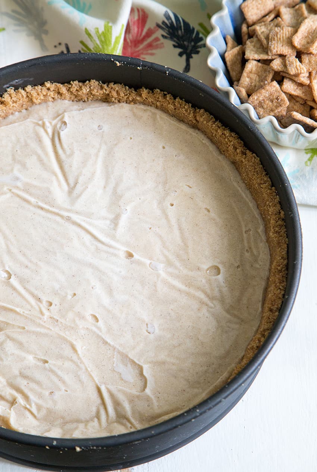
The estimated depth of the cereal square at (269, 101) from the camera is 0.444 m.
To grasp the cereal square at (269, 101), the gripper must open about 0.020 m.
